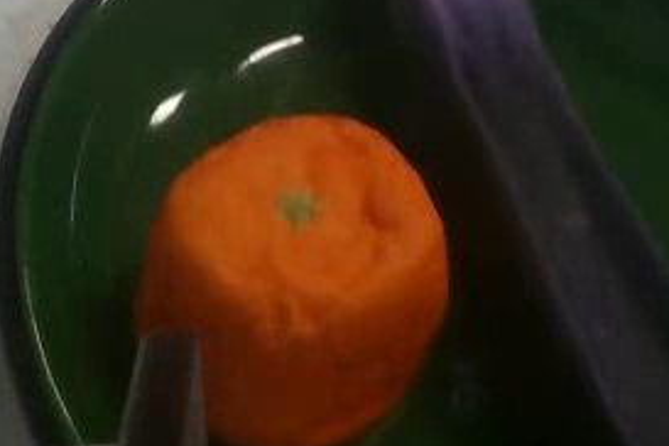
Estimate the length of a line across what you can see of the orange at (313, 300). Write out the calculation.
Physical size ≈ 6.8 cm
Opposite edges: (208, 153), (393, 410)
Size in pixels = √((393 - 208)² + (410 - 153)²) = 317 px
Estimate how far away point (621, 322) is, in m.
0.29
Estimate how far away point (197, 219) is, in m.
0.28
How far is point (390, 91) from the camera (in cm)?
36.4
